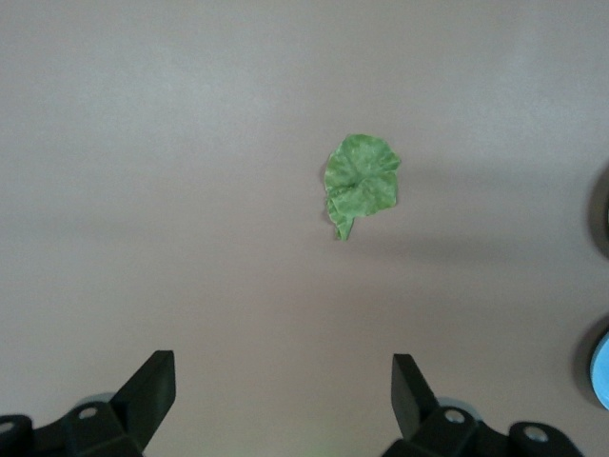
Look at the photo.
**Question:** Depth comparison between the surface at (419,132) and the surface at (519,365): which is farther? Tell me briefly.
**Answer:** My answer is the surface at (519,365).

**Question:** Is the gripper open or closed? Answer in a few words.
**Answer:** The gripper is open.

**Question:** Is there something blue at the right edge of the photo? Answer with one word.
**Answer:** Yes

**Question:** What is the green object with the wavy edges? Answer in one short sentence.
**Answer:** It looks like a leaf.

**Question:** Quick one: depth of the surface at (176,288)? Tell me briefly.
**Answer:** 55.8 cm.

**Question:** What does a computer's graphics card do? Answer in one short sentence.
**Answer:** It produces the images that are shown on the screen.

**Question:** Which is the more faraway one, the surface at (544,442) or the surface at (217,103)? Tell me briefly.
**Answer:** The surface at (217,103) is the more distant one.

